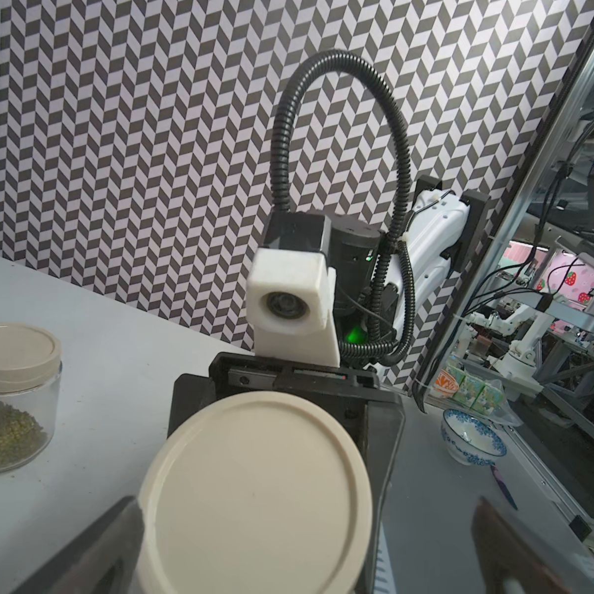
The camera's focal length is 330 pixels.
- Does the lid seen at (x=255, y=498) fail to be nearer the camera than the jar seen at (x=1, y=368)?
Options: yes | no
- no
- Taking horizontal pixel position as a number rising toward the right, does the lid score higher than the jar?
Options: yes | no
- yes
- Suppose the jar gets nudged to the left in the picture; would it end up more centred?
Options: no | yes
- no
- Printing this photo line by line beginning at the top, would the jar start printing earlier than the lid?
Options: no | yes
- yes
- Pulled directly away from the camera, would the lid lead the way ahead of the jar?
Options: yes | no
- no
